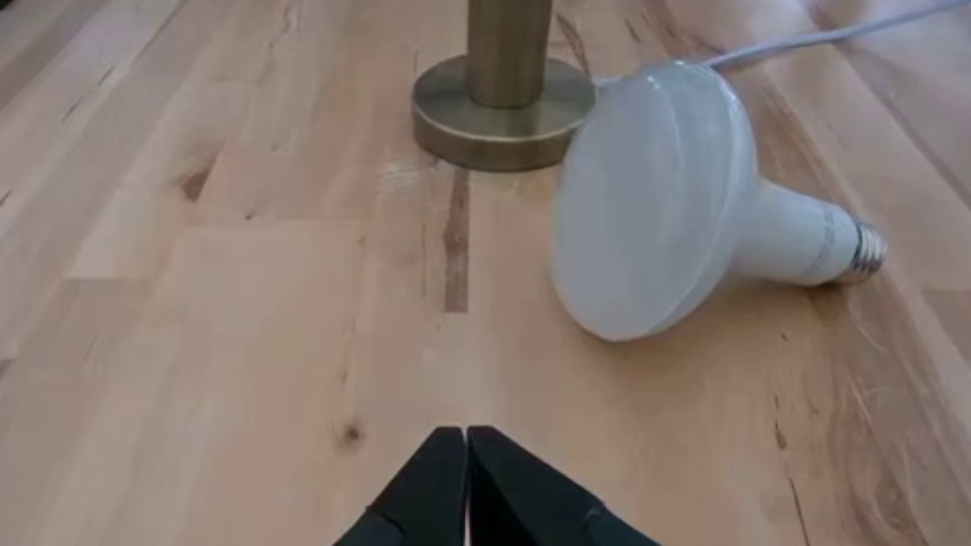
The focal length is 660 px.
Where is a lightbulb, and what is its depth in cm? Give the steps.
Location: (675, 220)
Opposite edges: (669, 65), (722, 276)
Size in pixels = √((722 - 669)² + (276 - 65)²) = 218 px
Physical size ≈ 7.1 cm
Distance from the camera = focal length × physical size / size in pixels = 660 × 7.1 / 218 = 21.5 cm
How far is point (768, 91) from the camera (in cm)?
36.5
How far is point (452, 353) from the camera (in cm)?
24.6
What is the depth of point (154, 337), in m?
0.258
